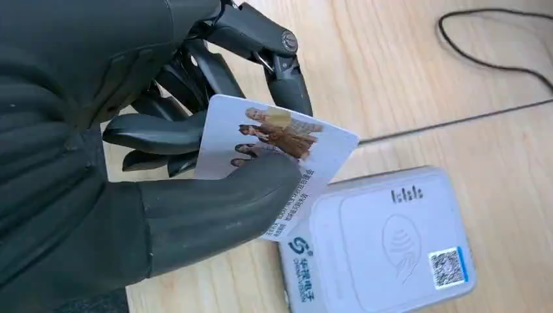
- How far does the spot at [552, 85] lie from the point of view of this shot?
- 29.8 cm
